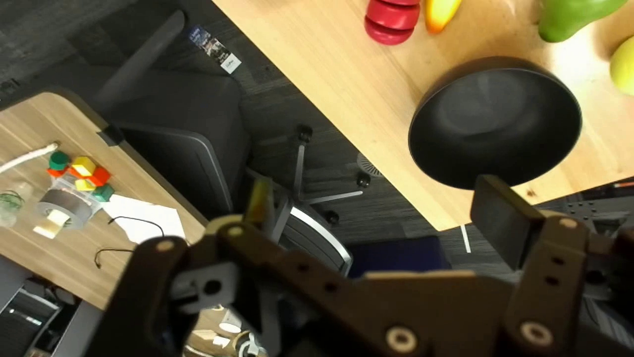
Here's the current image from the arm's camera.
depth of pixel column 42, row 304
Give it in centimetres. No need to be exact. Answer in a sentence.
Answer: Looking through the camera, pixel column 42, row 304 is about 181 cm away.
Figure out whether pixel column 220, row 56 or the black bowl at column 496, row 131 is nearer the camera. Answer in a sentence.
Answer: In the comparison between the black bowl at column 496, row 131 and pixel column 220, row 56, the closer to the camera is the black bowl at column 496, row 131.
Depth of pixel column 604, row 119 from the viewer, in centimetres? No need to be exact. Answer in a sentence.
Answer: Seen from the camera, pixel column 604, row 119 lies at a depth of 42 cm.
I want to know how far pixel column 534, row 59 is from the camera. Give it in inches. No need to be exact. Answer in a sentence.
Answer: From the lens, pixel column 534, row 59 is about 15 in away.
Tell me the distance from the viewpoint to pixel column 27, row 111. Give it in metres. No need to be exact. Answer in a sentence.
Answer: Looking through the camera, pixel column 27, row 111 is about 0.91 m away.
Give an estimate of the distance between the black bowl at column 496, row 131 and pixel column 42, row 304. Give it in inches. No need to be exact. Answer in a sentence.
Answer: A straight line from the black bowl at column 496, row 131 to pixel column 42, row 304 would be 87 in long.
